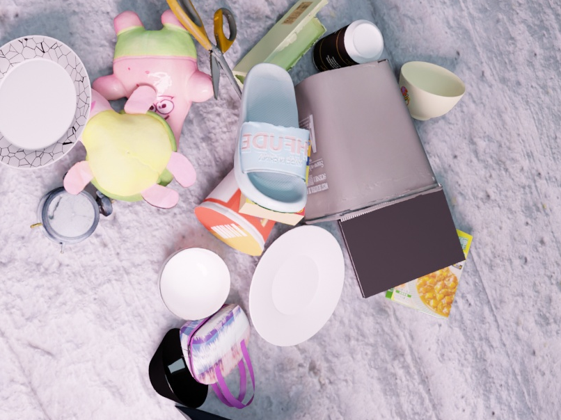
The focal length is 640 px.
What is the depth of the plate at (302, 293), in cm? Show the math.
Endpoints: (296, 227), (296, 345)
Real span: about 19.8 cm
Span in the image = 345 - 227 = 118 px
Distance from the camera = focal length * real span / span in the image = 640 * 19.8 / 118 = 107.4 cm
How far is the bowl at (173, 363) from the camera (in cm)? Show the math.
Endpoints: (164, 335), (200, 406)
Real span: about 12.3 cm
Span in the image = sqrt((200 - 164)^2 + (406 - 335)^2) = 80 px
Distance from the camera = focal length * real span / span in the image = 640 * 12.3 / 80 = 98.4 cm
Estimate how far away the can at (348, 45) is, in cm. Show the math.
Endpoints: (312, 51), (383, 37)
Real span: about 11.9 cm
Span in the image = sqrt((383 - 312)^2 + (51 - 37)^2) = 72 px
Distance from the camera = focal length * real span / span in the image = 640 * 11.9 / 72 = 105.8 cm
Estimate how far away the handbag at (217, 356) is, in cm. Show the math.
Endpoints: (232, 303), (232, 407)
Real span: about 16.6 cm
Span in the image = 407 - 303 = 104 px
Distance from the camera = focal length * real span / span in the image = 640 * 16.6 / 104 = 102.2 cm
